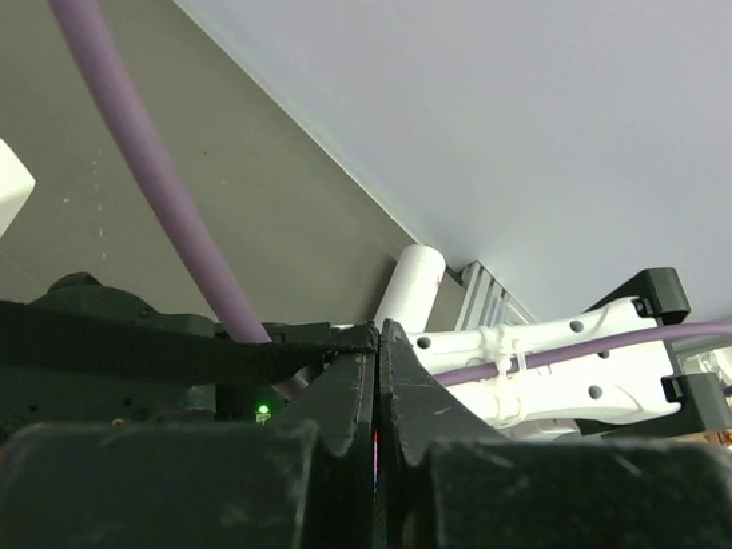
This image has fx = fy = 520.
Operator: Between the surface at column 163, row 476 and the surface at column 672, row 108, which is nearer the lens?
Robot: the surface at column 163, row 476
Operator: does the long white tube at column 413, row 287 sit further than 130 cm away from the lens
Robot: no
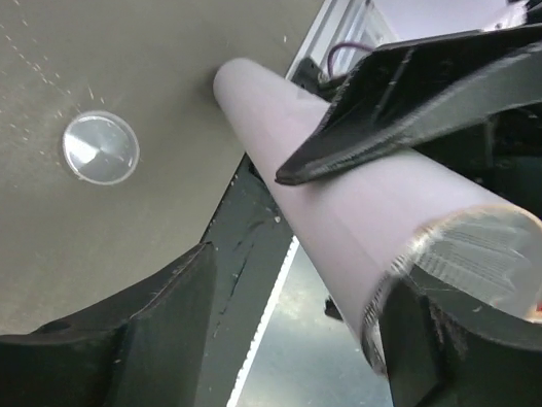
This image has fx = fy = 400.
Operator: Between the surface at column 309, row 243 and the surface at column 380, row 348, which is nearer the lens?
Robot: the surface at column 380, row 348
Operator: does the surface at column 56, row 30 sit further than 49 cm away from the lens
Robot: no
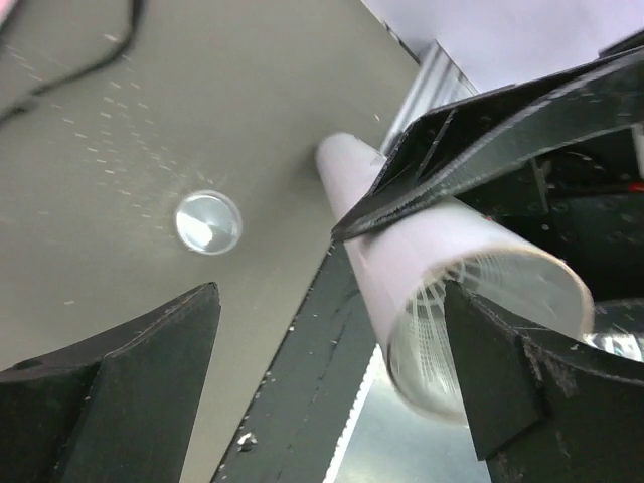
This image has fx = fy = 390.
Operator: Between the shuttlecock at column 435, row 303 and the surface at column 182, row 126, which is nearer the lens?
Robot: the shuttlecock at column 435, row 303
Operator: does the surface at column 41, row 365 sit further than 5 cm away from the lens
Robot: yes
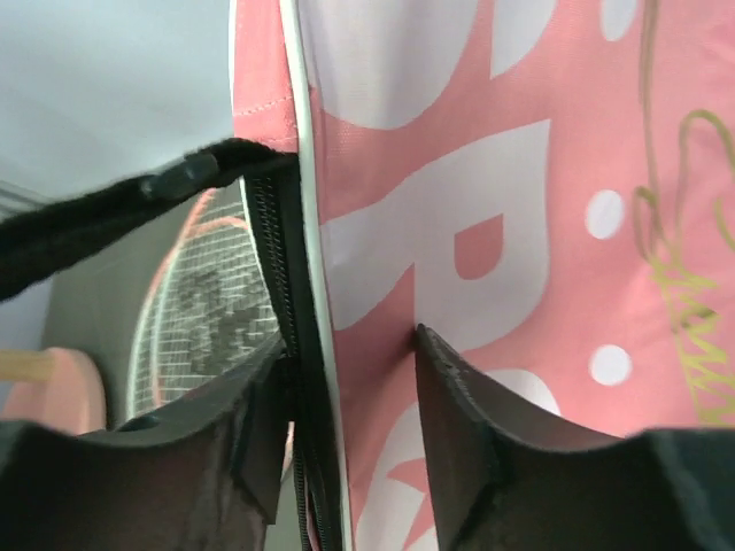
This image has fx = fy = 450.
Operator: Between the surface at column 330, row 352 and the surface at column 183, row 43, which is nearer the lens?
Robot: the surface at column 330, row 352
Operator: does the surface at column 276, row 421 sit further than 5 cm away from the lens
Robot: yes
